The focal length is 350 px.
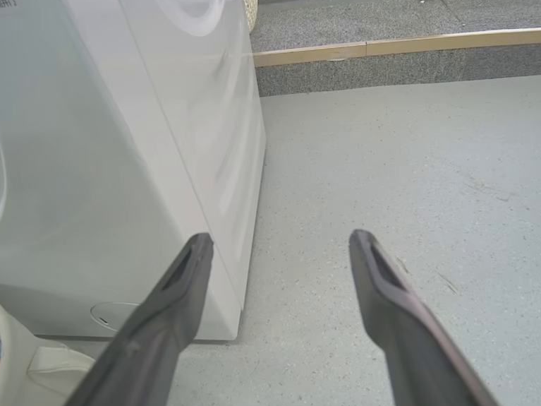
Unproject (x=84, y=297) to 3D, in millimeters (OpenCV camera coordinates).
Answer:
(-197, 100, 373)

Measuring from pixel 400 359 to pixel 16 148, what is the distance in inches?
9.76

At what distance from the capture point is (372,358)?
437mm

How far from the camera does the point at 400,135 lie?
2.389 ft

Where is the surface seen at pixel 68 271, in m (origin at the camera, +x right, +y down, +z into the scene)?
(-0.190, 0.065, 0.332)

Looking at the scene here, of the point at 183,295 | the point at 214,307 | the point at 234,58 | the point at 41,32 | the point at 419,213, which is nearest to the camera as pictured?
the point at 183,295

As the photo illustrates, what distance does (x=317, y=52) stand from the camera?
789 mm

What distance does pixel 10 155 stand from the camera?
22.4 cm

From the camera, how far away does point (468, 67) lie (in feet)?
2.626

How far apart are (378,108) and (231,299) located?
23.18 inches

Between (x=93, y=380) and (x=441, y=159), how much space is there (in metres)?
0.710

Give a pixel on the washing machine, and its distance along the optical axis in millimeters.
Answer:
[64, 151], 219 millimeters

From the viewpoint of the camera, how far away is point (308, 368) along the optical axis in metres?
0.438

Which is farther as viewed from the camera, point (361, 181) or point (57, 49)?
point (361, 181)

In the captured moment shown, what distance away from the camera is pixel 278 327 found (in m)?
0.479

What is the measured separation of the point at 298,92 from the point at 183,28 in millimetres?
610

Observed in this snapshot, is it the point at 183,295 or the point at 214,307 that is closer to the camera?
the point at 183,295

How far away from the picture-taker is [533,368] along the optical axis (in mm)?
402
